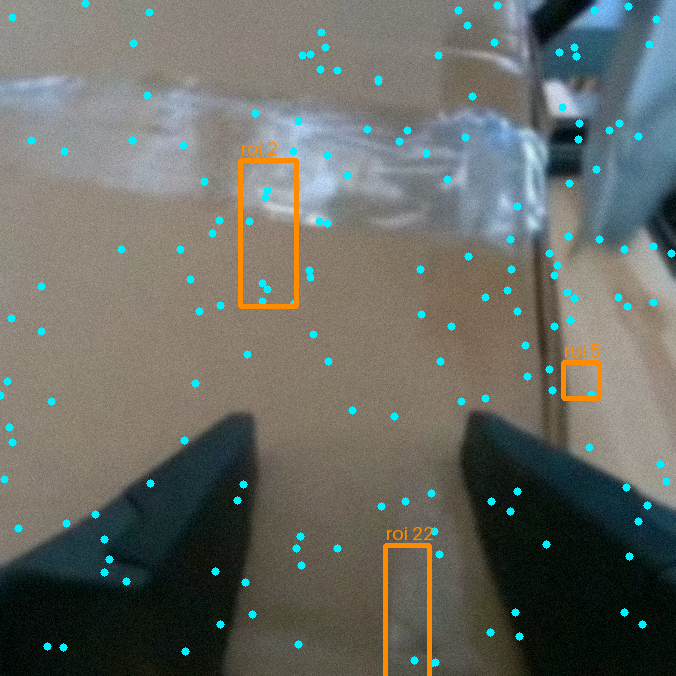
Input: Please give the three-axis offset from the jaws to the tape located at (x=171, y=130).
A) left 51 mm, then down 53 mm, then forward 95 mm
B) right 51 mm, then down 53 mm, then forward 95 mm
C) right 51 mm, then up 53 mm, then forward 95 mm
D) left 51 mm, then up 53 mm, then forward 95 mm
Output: D
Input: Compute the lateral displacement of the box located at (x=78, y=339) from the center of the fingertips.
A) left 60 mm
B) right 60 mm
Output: A
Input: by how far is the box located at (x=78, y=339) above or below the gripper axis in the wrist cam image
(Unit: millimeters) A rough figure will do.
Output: Up 11 mm
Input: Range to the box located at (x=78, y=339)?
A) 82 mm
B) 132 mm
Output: B
